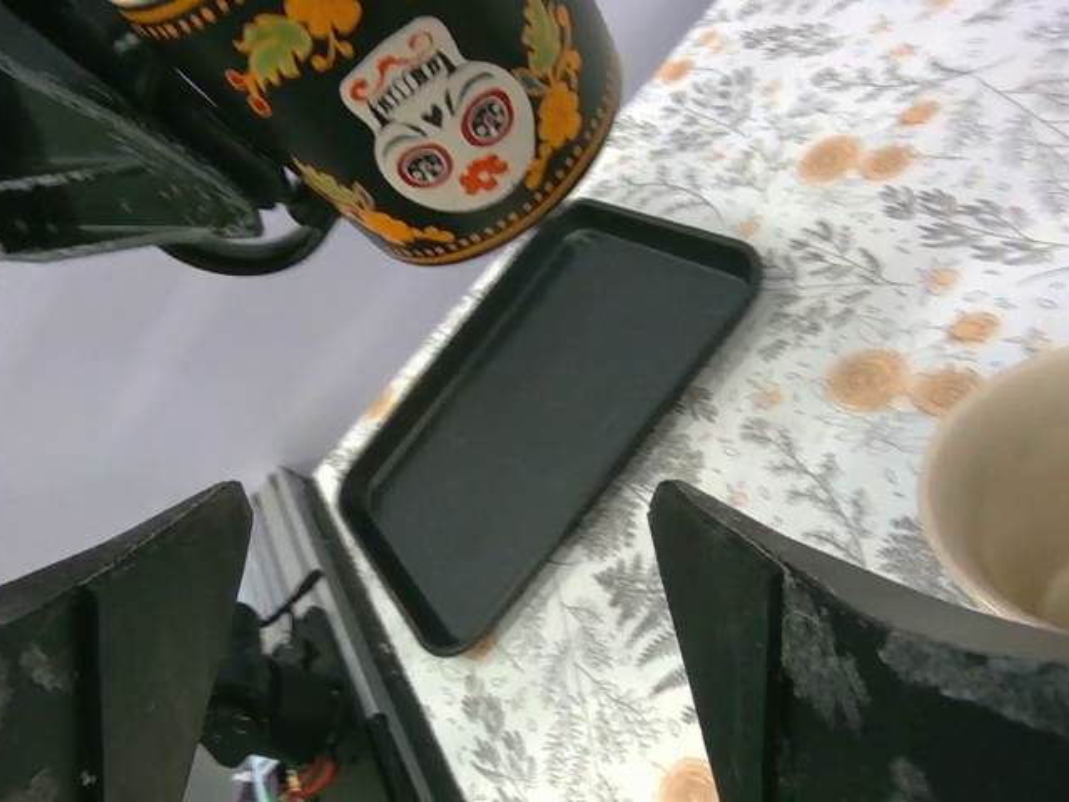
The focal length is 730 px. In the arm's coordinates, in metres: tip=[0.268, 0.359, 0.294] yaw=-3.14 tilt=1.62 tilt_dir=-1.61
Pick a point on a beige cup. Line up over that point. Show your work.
Beige cup: at (1058, 485)
Where the gripper would land: (875, 797)
Error right in the picture ≈ 0.110 m
Error up in the picture ≈ 0.059 m
Picture right, in the arm's axes = (cos(yaw), sin(yaw)) = (cos(-3.14), sin(-3.14)) = (-1.000, -0.002)
Picture up, in the arm's axes = (-sin(yaw), cos(yaw)) = (0.002, -1.000)
Move = error right · picture right + error up · picture up = 0.110 · (-1.000, -0.002) + 0.059 · (0.002, -1.000) = (-0.110, -0.059) m
New position = tip + move = (0.268, 0.359) + (-0.110, -0.059) = (0.158, 0.300) m
Distance to move = √((-0.110)² + (-0.059)²) = 0.125 m
Lined up before the move (within 0.02 m)? 0.125 ≥ 0.02, so no
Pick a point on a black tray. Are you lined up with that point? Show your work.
Black tray: at (557, 401)
Where the gripper would land: (875, 797)
Error right in the picture ≈ -0.116 m
Error up in the picture ≈ 0.290 m
Picture right, in the arm's axes = (cos(yaw), sin(yaw)) = (cos(-3.14), sin(-3.14)) = (-1.000, -0.002)
Picture up, in the arm's axes = (-sin(yaw), cos(yaw)) = (0.002, -1.000)
Move = error right · picture right + error up · picture up = -0.116 · (-1.000, -0.002) + 0.290 · (0.002, -1.000) = (0.117, -0.290) m
New position = tip + move = (0.268, 0.359) + (0.117, -0.290) = (0.385, 0.069) m
Distance to move = √(0.117² + (-0.290)²) = 0.313 m
Lined up (within 0.02 m)? 0.313 ≥ 0.02, so no
